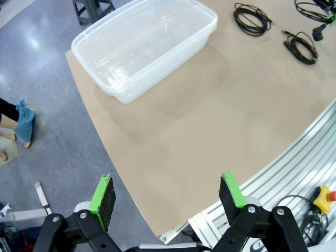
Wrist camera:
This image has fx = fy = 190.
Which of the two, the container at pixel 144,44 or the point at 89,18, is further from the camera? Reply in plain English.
I'd go with the point at 89,18.
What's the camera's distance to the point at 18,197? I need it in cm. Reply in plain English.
About 125.4 centimetres from the camera.
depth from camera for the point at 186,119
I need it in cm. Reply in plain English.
Looks like 45.3 centimetres.
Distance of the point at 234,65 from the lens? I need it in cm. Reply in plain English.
49.5 centimetres, roughly.
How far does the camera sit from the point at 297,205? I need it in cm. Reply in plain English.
Roughly 51.7 centimetres.
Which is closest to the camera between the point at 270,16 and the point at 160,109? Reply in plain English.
The point at 160,109.
